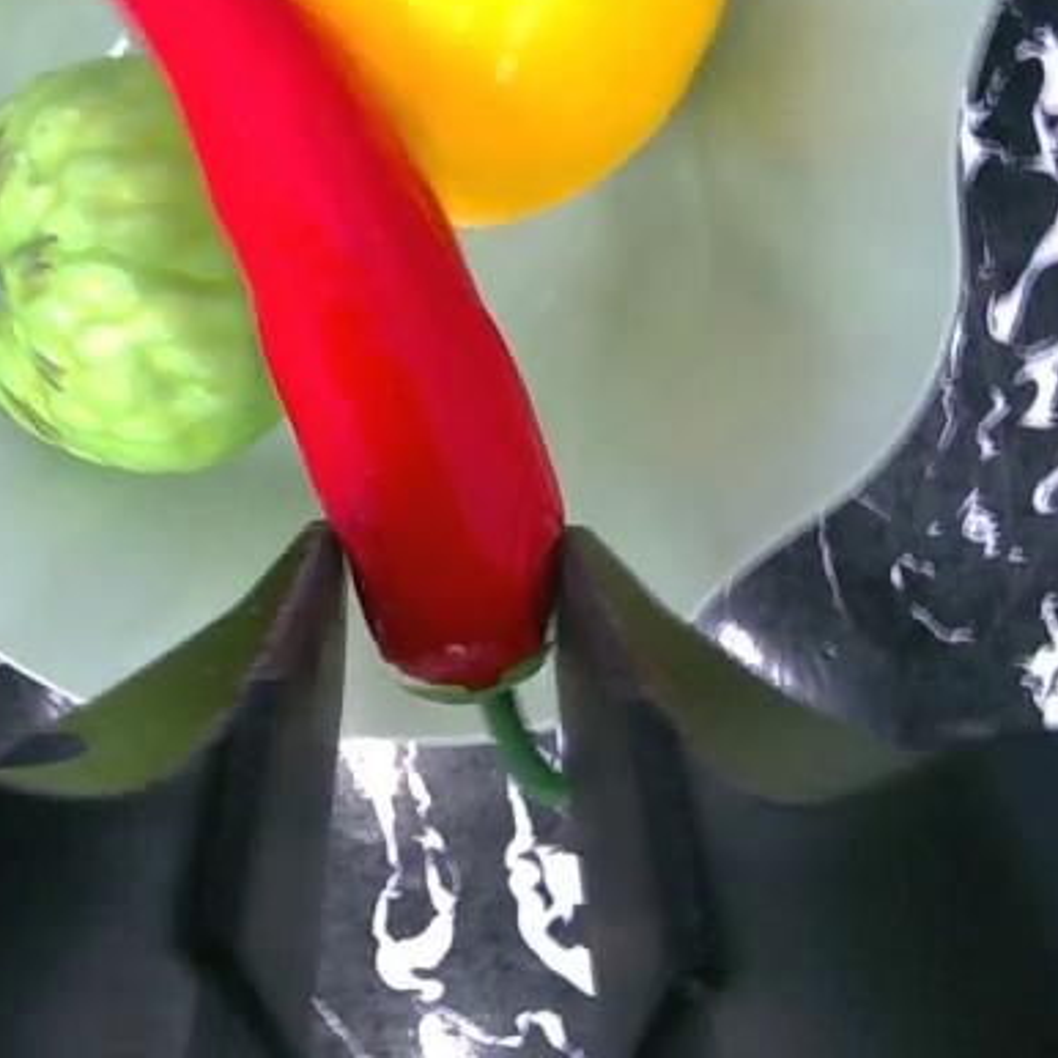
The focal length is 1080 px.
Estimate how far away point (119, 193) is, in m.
0.169
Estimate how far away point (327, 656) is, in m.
0.126
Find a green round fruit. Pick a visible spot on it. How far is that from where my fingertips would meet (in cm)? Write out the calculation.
Where the fingertips would meet: at (450, 552), depth ~ 14.9 cm
Green round fruit: at (97, 297), depth ~ 17.1 cm
Ahead = object depth - fingertip depth = 17.1 - 14.9 = 2.2 cm
Right of the fingertips ~ -5.7 cm
Down from the fingertips ~ -3.8 cm
Straight-line distance = sqrt(ahead**2 + right**2 + down**2) = sqrt(2.2**2 + (-5.7)**2 + (-3.8)**2) = 7.2 cm
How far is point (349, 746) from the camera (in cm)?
26.3
